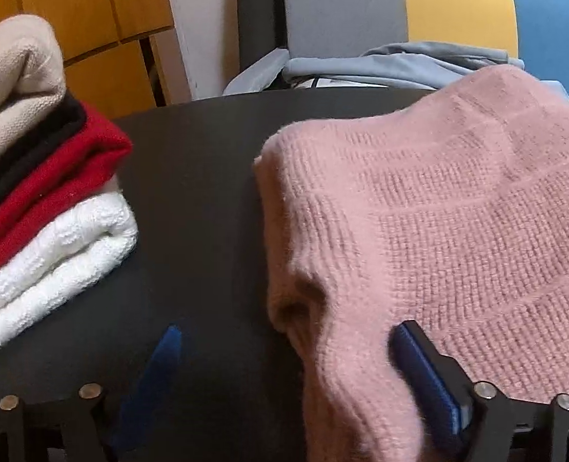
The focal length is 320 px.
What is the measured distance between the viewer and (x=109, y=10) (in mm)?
721

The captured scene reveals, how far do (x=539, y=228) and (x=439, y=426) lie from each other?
0.10 m

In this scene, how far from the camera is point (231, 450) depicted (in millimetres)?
106

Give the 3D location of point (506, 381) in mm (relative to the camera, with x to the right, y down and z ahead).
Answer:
(74, 50, 77)

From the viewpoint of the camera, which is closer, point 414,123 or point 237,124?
point 414,123

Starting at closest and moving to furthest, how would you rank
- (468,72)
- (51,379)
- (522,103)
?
(51,379), (522,103), (468,72)

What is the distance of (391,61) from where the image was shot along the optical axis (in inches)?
27.27

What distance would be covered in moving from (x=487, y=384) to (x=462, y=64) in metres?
0.90

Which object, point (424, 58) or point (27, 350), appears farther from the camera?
point (424, 58)

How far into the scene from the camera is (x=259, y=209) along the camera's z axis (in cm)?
22.8

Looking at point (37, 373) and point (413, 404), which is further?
point (37, 373)

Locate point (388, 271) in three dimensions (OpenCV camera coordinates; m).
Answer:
(0.040, 0.015, 0.115)

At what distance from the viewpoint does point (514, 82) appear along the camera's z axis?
0.579ft

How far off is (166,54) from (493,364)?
1339mm

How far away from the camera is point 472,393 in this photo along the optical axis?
0.206ft

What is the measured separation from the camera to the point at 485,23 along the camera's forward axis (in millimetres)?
664

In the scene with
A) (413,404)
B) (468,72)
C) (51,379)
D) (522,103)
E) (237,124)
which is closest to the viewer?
(413,404)

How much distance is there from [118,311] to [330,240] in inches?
5.46

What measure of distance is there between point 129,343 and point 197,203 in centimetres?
12.8

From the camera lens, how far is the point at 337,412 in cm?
7.4

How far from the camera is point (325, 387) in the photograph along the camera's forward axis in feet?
0.26

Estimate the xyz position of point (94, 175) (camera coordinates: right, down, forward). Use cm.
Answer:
(-12.3, -3.7, 17.5)

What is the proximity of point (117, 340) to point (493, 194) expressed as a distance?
0.21m
